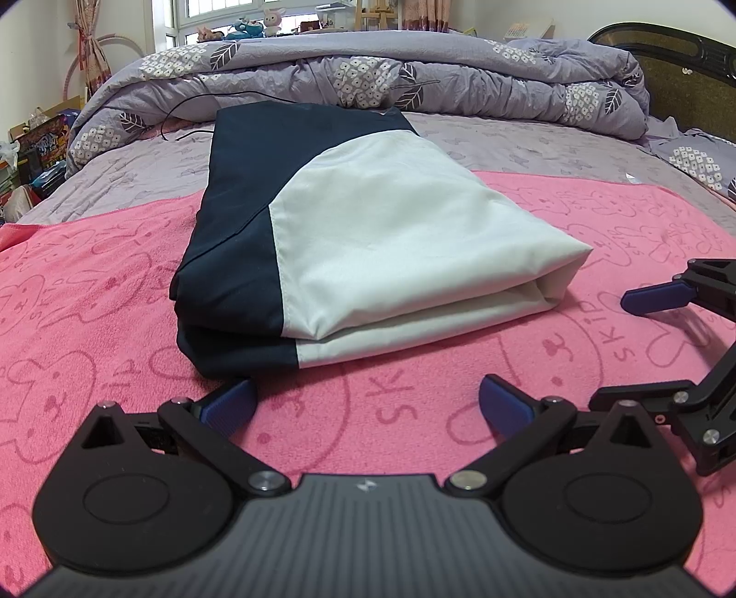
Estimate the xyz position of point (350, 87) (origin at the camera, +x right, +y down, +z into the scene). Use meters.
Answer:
(-0.045, -0.483, 0.688)

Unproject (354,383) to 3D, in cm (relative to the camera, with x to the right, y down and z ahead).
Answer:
(-0.7, 3.6, 14.1)

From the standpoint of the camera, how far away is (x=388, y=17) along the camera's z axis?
1631 millimetres

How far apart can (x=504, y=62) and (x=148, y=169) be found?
2.829ft

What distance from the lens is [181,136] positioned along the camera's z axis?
0.63 meters

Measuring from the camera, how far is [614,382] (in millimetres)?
121

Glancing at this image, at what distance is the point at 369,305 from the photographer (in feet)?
0.45

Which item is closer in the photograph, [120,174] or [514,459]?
[514,459]

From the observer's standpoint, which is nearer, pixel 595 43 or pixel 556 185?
pixel 556 185

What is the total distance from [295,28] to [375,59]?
209.9 cm

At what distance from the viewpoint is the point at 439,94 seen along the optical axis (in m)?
0.71

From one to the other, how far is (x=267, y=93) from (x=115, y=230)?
1.844ft

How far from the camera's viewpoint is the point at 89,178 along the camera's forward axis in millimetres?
473

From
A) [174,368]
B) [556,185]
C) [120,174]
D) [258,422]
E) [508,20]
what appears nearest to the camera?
[258,422]

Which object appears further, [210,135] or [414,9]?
[414,9]

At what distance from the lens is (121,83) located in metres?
0.57

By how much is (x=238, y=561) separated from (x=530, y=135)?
818 mm

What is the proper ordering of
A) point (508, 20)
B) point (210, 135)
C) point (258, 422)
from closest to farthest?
1. point (258, 422)
2. point (210, 135)
3. point (508, 20)

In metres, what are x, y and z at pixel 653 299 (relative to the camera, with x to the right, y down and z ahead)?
(0.161, 0.001, 0.148)

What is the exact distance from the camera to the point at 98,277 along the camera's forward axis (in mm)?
207

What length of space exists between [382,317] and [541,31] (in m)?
2.05

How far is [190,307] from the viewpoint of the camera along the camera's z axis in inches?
4.48

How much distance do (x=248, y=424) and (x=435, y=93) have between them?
2.693 feet
